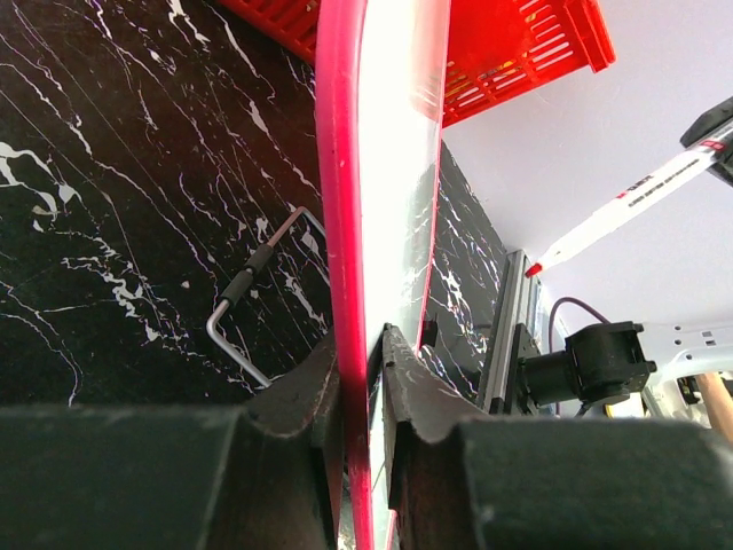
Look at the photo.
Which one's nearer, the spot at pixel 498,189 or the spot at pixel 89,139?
the spot at pixel 89,139

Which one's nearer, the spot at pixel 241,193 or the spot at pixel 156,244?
the spot at pixel 156,244

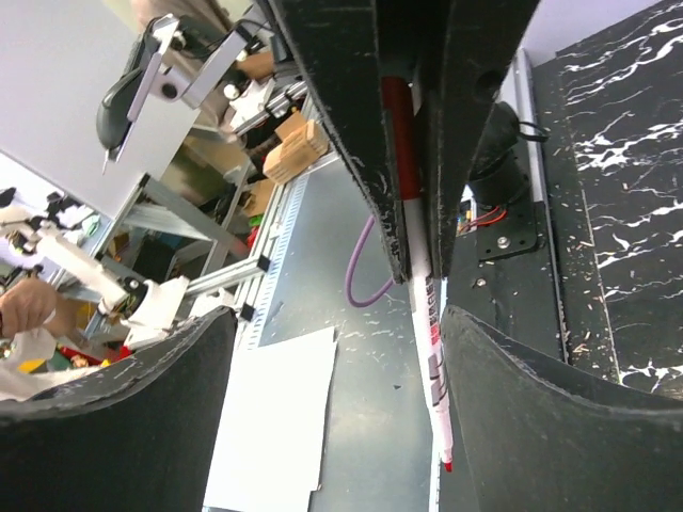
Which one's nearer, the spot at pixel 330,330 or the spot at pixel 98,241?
the spot at pixel 330,330

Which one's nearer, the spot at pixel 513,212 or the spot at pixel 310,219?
the spot at pixel 513,212

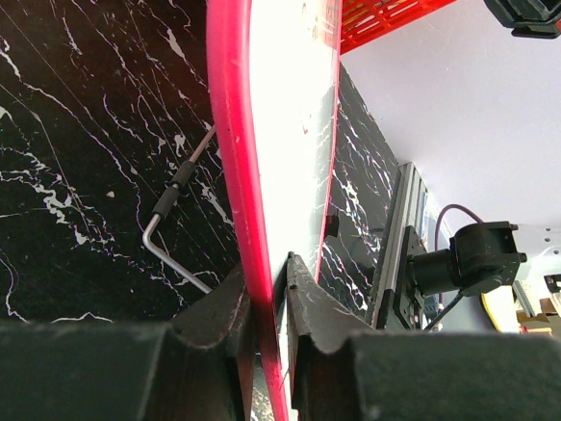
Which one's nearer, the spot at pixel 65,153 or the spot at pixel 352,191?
the spot at pixel 65,153

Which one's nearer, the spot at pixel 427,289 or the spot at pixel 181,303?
the spot at pixel 181,303

